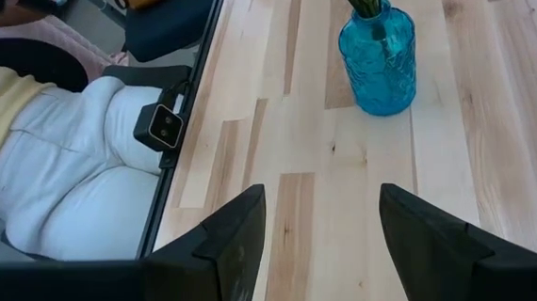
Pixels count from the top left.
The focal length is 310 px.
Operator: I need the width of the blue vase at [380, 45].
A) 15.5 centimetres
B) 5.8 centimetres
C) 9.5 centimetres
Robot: B) 5.8 centimetres
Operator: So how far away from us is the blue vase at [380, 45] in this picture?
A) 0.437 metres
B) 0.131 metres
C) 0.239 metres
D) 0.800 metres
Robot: C) 0.239 metres
